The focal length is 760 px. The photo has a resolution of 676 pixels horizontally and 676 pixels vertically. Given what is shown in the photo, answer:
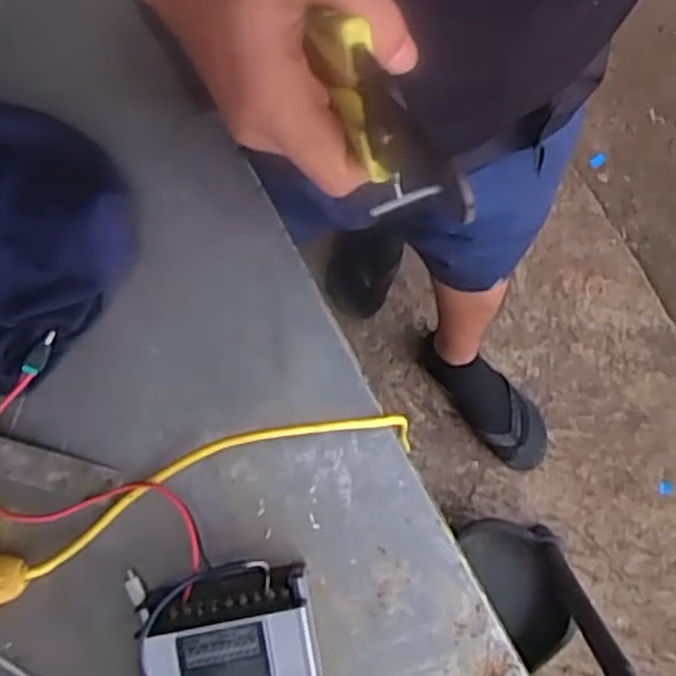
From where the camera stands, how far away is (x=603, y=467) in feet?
4.266

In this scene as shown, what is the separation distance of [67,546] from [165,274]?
0.660 feet

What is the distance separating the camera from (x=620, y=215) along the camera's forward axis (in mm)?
1315

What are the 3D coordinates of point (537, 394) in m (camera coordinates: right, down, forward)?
(0.342, 0.090, 1.321)

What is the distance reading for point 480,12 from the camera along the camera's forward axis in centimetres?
29.0

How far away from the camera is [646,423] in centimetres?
129.7

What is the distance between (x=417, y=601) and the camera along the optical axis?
0.552 meters

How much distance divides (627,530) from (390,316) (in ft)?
1.721

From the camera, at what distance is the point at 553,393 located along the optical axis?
4.313ft

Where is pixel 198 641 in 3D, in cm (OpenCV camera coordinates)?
(-8.9, 18.9, 50.9)

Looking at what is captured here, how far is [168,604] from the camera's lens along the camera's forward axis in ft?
1.718

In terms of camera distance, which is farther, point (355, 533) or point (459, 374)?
point (459, 374)

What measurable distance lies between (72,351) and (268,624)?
0.237 meters

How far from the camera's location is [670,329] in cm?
130.7

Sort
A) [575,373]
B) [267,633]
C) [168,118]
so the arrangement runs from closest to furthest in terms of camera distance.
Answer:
1. [267,633]
2. [168,118]
3. [575,373]

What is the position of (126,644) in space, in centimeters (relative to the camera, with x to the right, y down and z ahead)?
(-14.6, 20.8, 55.4)

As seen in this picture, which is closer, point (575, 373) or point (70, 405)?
point (70, 405)

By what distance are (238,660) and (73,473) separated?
17.4 cm

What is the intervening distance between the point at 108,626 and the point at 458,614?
24.1 cm

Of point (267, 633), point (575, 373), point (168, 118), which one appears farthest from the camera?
point (575, 373)

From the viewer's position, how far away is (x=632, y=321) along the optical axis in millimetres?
1307

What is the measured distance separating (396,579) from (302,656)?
0.084 m

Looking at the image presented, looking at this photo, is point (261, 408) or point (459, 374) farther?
point (459, 374)
